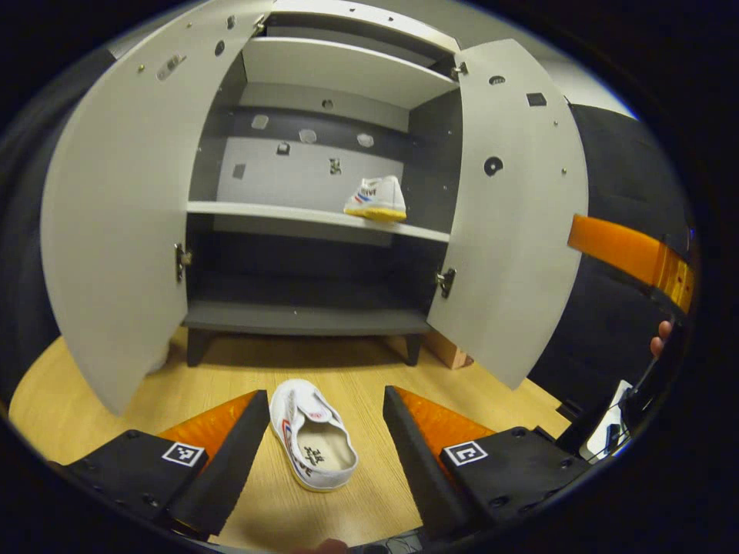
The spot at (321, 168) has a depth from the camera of 60cm.
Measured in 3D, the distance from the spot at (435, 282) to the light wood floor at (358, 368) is 26cm.
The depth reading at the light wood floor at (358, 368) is 48cm.
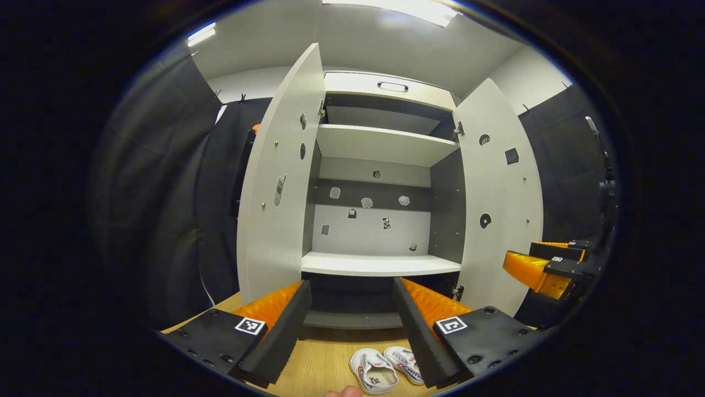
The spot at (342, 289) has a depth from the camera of 66cm.
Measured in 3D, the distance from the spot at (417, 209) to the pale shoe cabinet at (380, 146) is 35cm.
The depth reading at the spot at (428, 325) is 7cm.
